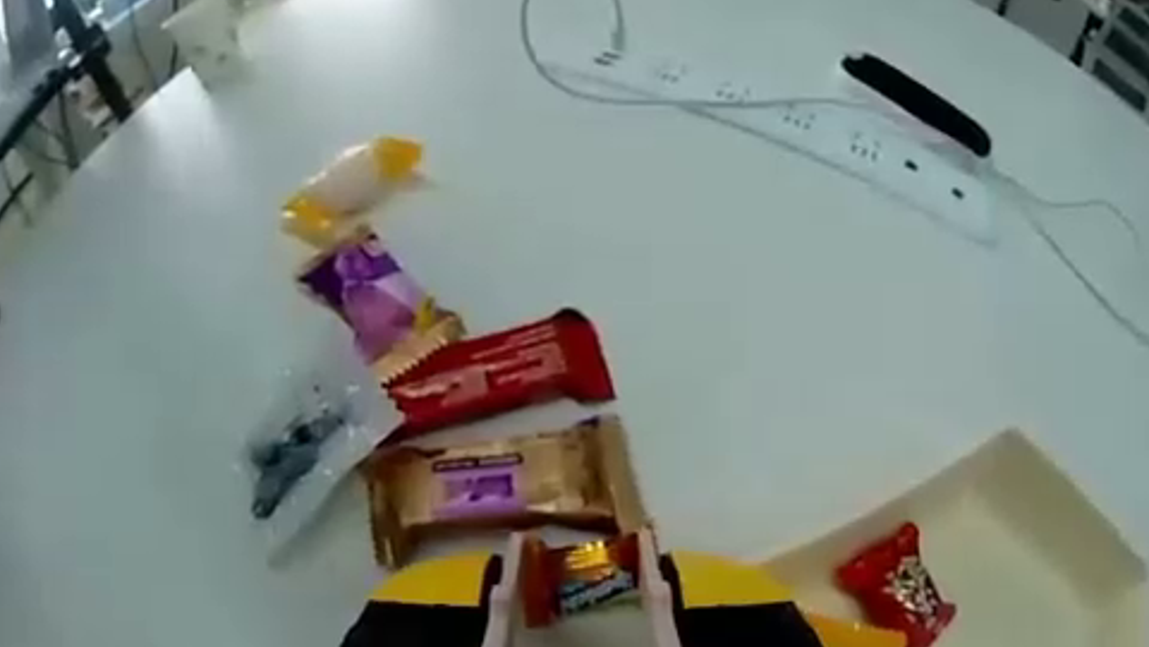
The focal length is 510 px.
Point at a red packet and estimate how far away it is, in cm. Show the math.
Pixel: (544, 360)
Opposite edges: (388, 390), (602, 352)
Apparent span = √((602 - 388)² + (390 - 352)²) = 217 px
Actual span ≈ 7.5 cm
Distance = focal length · actual span / apparent span = 510 · 7.5 / 217 = 17.6 cm
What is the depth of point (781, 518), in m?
0.15
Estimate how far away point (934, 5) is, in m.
0.43
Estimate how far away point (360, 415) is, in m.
0.15
